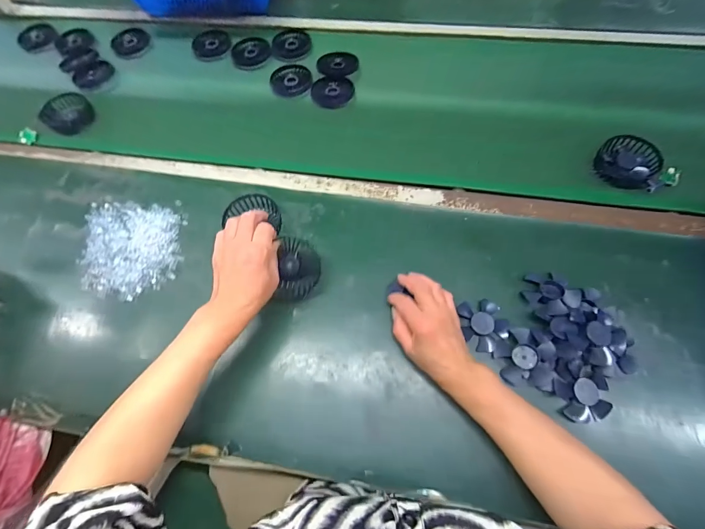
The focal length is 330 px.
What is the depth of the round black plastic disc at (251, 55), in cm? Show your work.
Edges: (230, 53), (271, 53)
True size ≈ 8.8 cm
Size in pixels = 271 − 230 = 41 px
Depth = focal length × true size ÷ size in pixels = 330 × 8.8 ÷ 41 = 70.8 cm
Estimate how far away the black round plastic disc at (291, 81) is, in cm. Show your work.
Edges: (269, 80), (312, 80)
True size ≈ 9.0 cm
Size in pixels = 312 − 269 = 43 px
Depth = focal length × true size ÷ size in pixels = 330 × 9.0 ÷ 43 = 69.1 cm
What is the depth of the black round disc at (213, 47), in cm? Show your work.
Edges: (191, 45), (231, 45)
True size ≈ 9.0 cm
Size in pixels = 231 − 191 = 40 px
Depth = focal length × true size ÷ size in pixels = 330 × 9.0 ÷ 40 = 74.2 cm
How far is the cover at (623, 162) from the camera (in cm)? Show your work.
Edges: (592, 162), (663, 162)
True size ≈ 12.0 cm
Size in pixels = 663 − 592 = 71 px
Depth = focal length × true size ÷ size in pixels = 330 × 12.0 ÷ 71 = 55.8 cm
